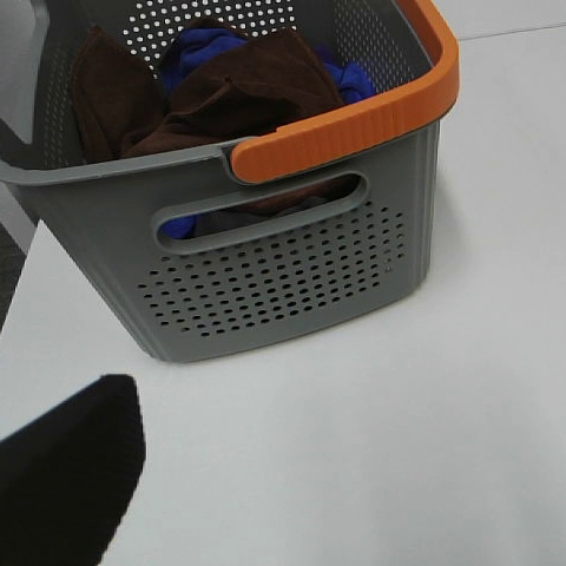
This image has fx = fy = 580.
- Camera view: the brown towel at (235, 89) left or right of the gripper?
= left
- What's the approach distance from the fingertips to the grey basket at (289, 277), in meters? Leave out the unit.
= 0.245
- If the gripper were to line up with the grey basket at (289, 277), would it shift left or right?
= left
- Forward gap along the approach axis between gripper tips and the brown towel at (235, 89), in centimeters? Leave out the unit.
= 36.8
